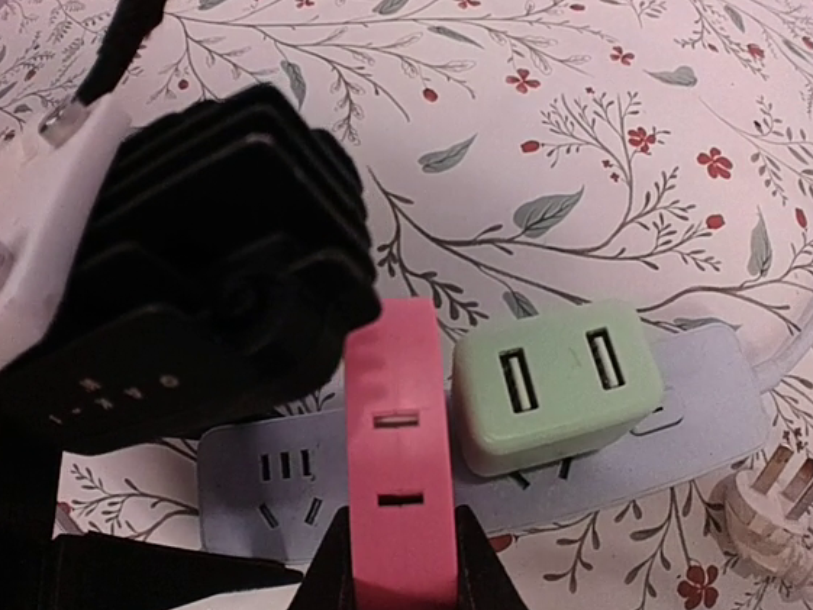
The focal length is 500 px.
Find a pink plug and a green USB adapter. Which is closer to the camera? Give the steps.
Pink plug: pixel (400, 493), depth ≈ 7.1 cm
Green USB adapter: pixel (557, 384), depth ≈ 9.4 cm
Compare the depths: 7.1 < 9.4
Closer to the camera: pink plug
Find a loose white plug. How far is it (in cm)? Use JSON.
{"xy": [774, 507], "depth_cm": 11.2}
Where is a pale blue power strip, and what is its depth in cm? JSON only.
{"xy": [260, 471], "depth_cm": 13.3}
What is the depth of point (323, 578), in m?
0.066
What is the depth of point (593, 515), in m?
0.142
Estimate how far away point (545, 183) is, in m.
0.185
